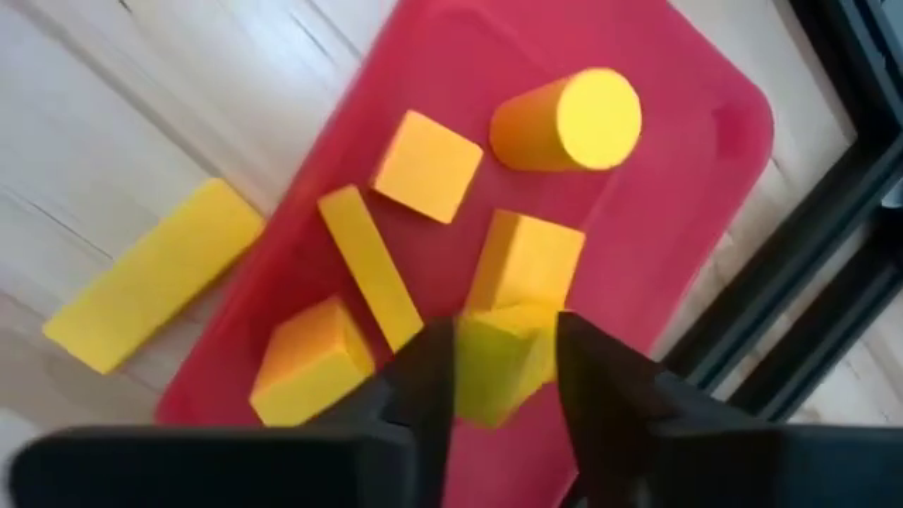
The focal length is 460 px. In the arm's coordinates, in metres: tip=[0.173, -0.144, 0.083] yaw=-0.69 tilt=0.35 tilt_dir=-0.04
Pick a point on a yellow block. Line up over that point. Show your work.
Yellow block: pixel (495, 364)
Spot straight below the gripper: (503, 334)
Offset right in the image ≈ -0.005 m
Offset up in the image ≈ -0.005 m
Image right, in the arm's axes = (cos(yaw), sin(yaw)) = (cos(-0.69), sin(-0.69)) = (0.771, -0.637)
Image up, in the arm's axes = (-sin(yaw), cos(yaw)) = (0.637, 0.771)
Move = offset right × image right + offset up × image up = -0.005 × (0.771, -0.637) + (-0.005) × (0.637, 0.771) = (-0.007, -0.001) m
Goal = tip + move = (0.173, -0.144) + (-0.007, -0.001) = (0.166, -0.145) m
Distance to move = √((-0.007)² + (-0.001)²) = 0.007 m
Lined up already (within 0.02 m)? 0.007 < 0.02, so yes
